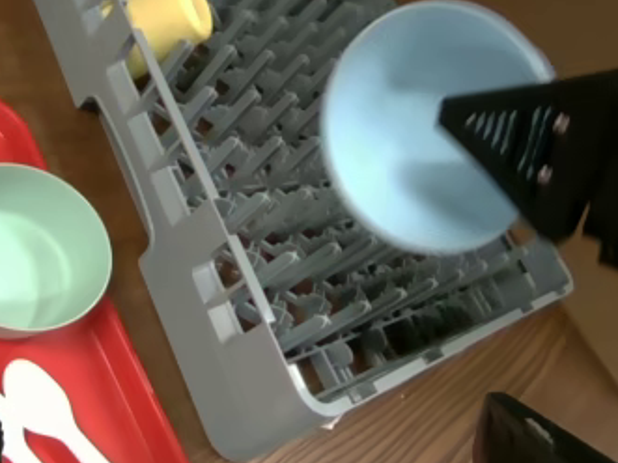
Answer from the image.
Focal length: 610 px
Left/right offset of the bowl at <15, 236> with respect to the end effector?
0.158 m left
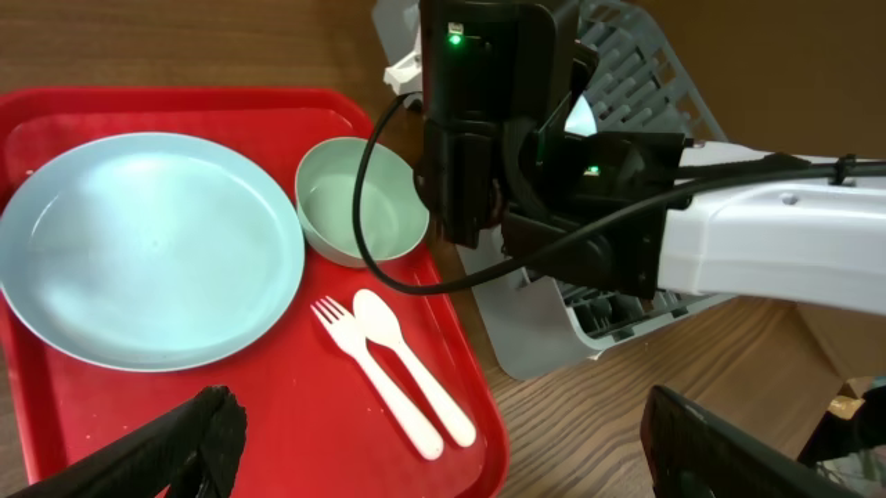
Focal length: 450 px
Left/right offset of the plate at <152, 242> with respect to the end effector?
0.213 m left
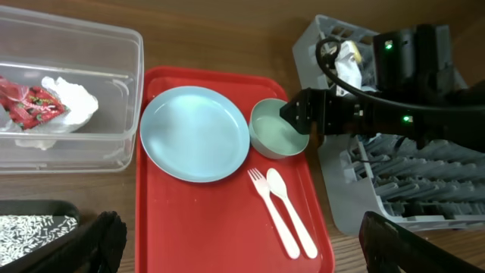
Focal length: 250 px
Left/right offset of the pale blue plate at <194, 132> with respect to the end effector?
0.084 m left
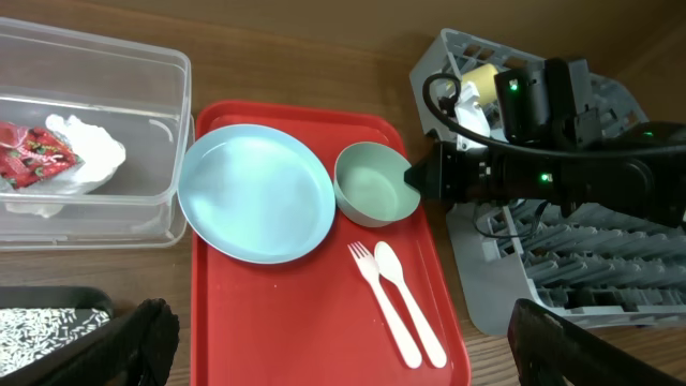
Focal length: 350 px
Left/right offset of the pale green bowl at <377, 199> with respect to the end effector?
0.049 m right
